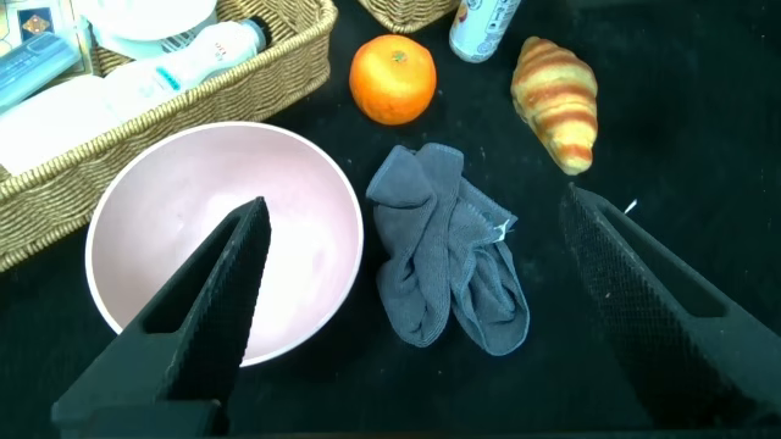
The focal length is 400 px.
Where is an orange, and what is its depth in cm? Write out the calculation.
Position in the image: (392, 71)
Endpoints: (387, 123), (398, 36)
Apparent size = sqrt((398 - 387)**2 + (123 - 36)**2) = 88 px
True size ~ 7.1 cm
Distance = focal length * true size / apparent size = 400 * 7.1 / 88 = 32.3 cm
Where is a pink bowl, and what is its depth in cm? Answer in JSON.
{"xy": [226, 162], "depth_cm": 26.4}
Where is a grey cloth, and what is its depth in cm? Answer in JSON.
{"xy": [443, 226], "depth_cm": 26.5}
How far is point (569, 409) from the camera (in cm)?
27.9
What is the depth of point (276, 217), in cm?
28.9
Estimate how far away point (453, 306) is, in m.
0.270
